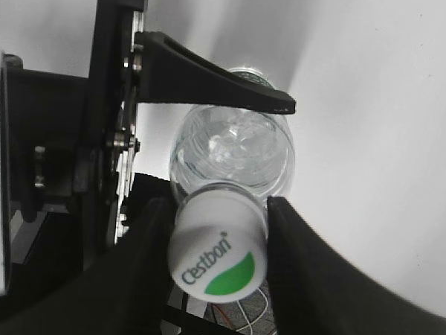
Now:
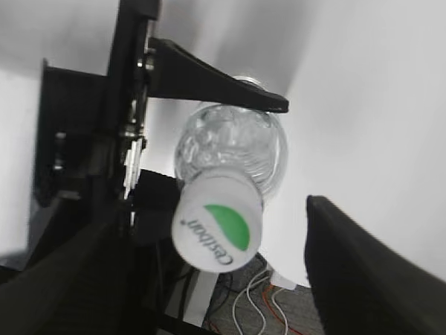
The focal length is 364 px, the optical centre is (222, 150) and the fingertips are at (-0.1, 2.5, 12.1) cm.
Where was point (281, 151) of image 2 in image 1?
[288, 157]
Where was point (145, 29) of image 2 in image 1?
[130, 22]
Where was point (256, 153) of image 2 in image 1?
[261, 160]
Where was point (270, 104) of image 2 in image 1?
[276, 105]
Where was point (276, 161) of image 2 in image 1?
[284, 168]
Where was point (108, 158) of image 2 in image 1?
[95, 173]
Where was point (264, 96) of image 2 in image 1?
[269, 97]
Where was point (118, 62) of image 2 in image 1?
[101, 62]
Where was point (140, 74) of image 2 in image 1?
[127, 75]
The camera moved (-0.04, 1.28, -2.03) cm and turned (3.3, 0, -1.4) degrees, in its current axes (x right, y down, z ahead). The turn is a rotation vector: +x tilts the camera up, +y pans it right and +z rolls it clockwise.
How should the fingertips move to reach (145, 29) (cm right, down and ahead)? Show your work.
Match in image 1: (130, 22)
Lens distortion: small
Corrected for the turn = (130, 22) rotated by (-3.3, 0, 1.4) degrees = (135, 43)
Disparity in y = 43 − 29 = 14 px
Pixels from centre = 43 − 150 = -107 px
Depth = (focal length × move down − pixels from centre × move ahead) ÷ disparity = (364 × 1.28 − (-107) × (-2.03)) ÷ 14 = (465.92 − 217.21) ÷ 14 = 248.71 ÷ 14 = 17.8 cm
Right of the camera = (x − centre x) × depth ÷ focal length = (145 − 222) × 17.8 ÷ 364 = -3.8 cm
Down from the camera = (y − centre y) × depth ÷ focal length = (29 − 150) × 17.8 ÷ 364 = -5.9 cm
From the fingertips = (right, down, depth) − fingertips = (-3.8, -5.9, 17.8) − (-0.1, 2.5, 12.1) = (-3.7, -8.4, 5.7) cm
Would the fingertips close on that exact spot? no
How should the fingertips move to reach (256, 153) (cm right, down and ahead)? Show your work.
Match in image 1: (261, 160)
Lens distortion: small
Corrected for the turn = (261, 160) rotated by (-3.3, 0, 1.4) degrees = (261, 182)
Disparity in y = 182 − 153 = 29 px
Pixels from centre = 182 − 150 = 32 px
Depth = (focal length × move down − pixels from centre × move ahead) ÷ disparity = (364 × 1.28 − 32 × (-2.03)) ÷ 29 = (465.92 − (-64.96)) ÷ 29 = 530.88 ÷ 29 = 18.3 cm
Right of the camera = (x − centre x) × depth ÷ focal length = (256 − 222) × 18.3 ÷ 364 = 1.7 cm
Down from the camera = (y − centre y) × depth ÷ focal length = (153 − 150) × 18.3 ÷ 364 = 0.2 cm
From the fingertips = (right, down, depth) − fingertips = (1.7, 0.2, 18.3) − (-0.1, 2.5, 12.1) = (1.8, -2.3, 6.2) cm
Would the fingertips close on that exact spot? no
